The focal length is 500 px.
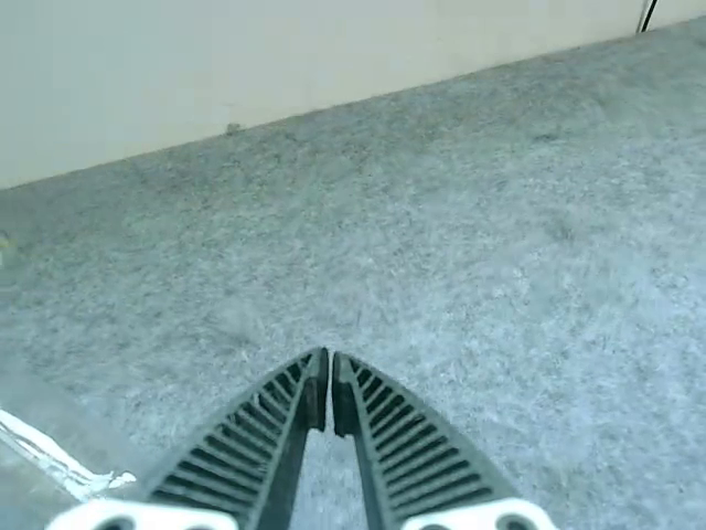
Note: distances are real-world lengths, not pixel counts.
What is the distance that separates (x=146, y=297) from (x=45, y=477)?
4.11 inches

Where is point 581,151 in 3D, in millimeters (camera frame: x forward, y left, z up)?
(335, -145, 76)

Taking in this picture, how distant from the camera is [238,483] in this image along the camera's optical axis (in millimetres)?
83

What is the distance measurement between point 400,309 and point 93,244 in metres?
0.216

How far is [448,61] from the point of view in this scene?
0.432 metres

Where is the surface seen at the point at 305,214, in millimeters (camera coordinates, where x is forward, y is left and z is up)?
(325, 39, 33)

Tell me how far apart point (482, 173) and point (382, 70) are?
152 mm

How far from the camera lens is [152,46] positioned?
0.363 metres

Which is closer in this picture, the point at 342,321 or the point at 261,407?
the point at 261,407

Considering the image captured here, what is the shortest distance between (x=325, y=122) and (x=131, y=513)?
0.375 m

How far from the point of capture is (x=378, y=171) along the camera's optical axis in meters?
0.350

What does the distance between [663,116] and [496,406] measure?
26.9cm

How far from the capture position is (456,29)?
0.417 m

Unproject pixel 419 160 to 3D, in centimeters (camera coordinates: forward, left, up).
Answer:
(35.3, -3.9, 7.4)

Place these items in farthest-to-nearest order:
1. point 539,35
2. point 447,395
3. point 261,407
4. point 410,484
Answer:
1. point 539,35
2. point 447,395
3. point 261,407
4. point 410,484

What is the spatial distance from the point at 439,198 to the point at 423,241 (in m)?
0.042

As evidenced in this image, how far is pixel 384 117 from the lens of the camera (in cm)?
40.5

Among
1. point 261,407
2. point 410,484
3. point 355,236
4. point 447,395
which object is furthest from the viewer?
point 355,236

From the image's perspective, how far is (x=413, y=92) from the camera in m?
0.430

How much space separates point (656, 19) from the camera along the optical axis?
45.8cm

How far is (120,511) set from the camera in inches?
2.77

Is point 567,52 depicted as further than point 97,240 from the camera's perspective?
Yes

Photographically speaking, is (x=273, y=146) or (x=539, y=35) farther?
(x=539, y=35)
